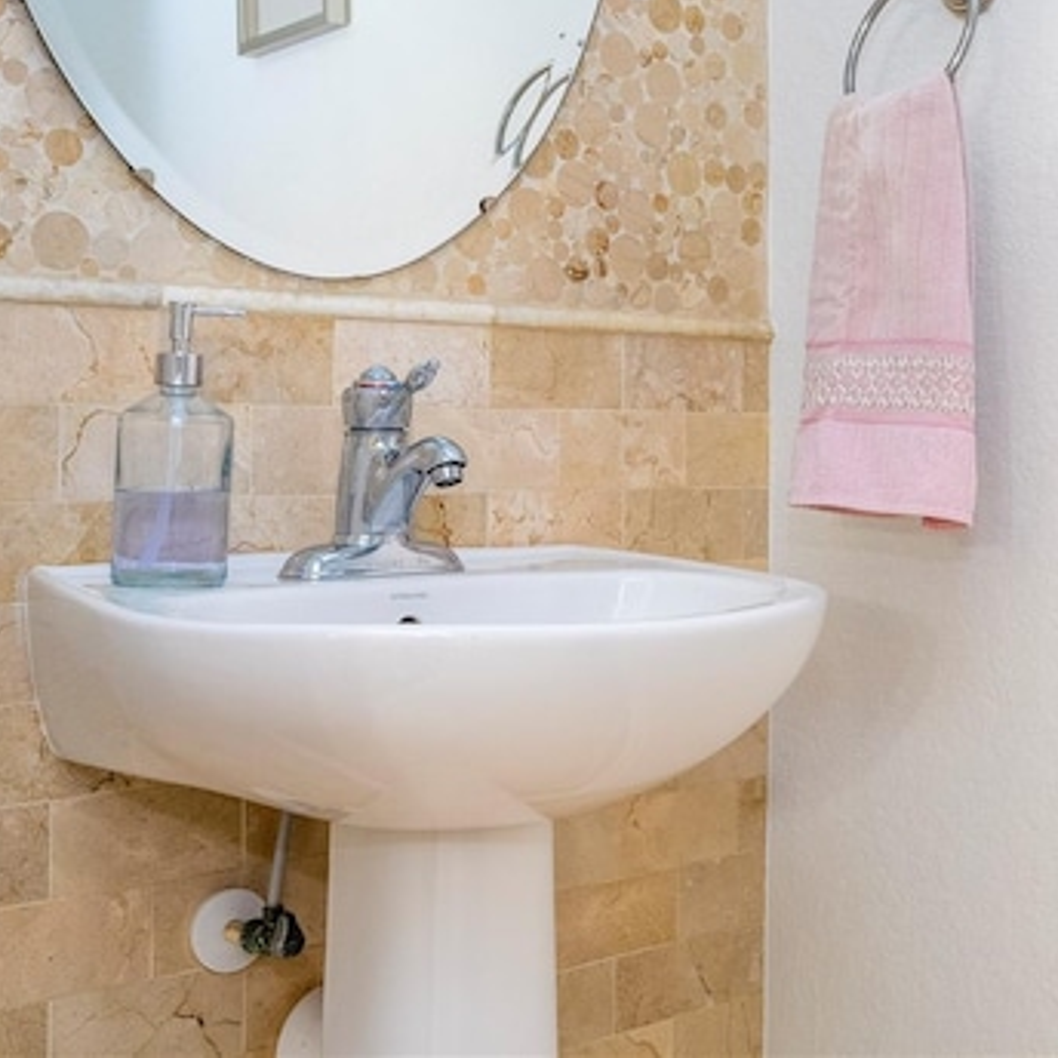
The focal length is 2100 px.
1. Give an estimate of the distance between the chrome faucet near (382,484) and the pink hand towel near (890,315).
~0.38 meters
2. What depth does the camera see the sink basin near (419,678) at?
~1.18 meters
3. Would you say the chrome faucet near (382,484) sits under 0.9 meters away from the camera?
no
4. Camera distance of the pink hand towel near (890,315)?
~1.51 meters
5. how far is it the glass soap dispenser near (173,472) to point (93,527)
~0.09 meters
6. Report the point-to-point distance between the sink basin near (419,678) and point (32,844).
~0.40 meters
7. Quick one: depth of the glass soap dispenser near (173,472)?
~1.39 meters
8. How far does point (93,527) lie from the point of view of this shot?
~1.44 meters
